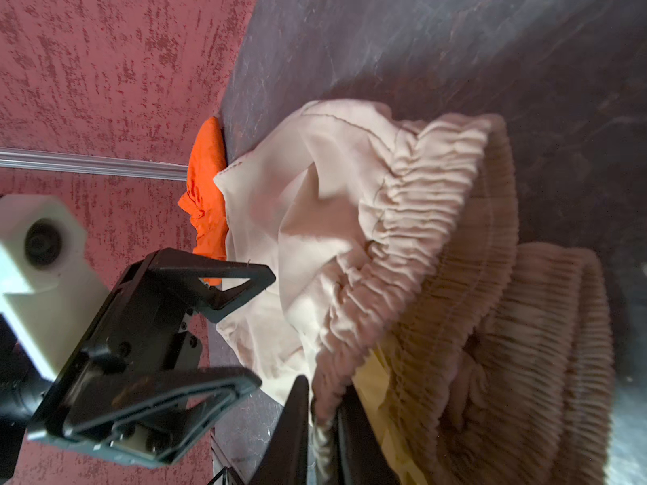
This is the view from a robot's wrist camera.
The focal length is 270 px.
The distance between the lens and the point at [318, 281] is 12 cm.
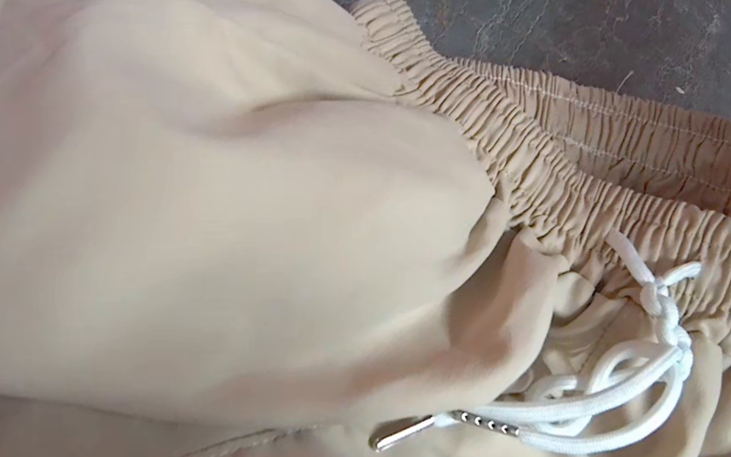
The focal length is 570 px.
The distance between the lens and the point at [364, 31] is 25 cm.
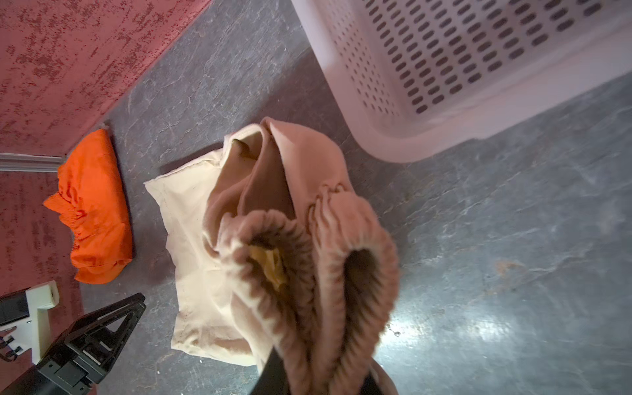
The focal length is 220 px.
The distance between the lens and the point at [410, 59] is 22 cm.
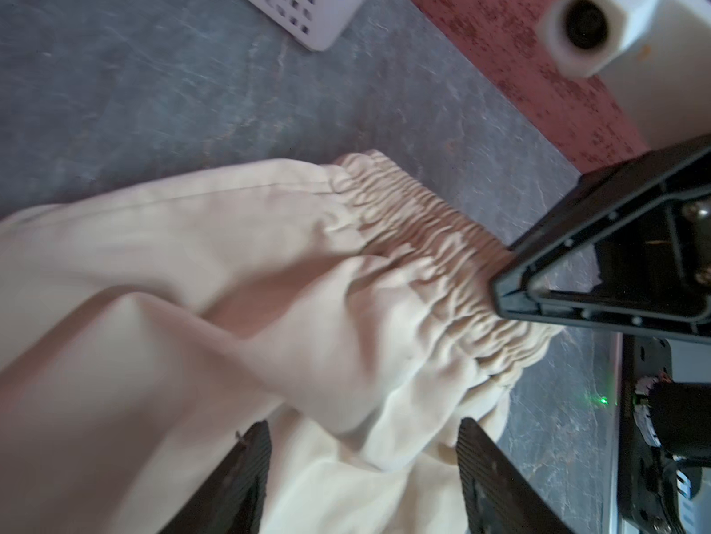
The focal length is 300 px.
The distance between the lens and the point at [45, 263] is 14 cm.
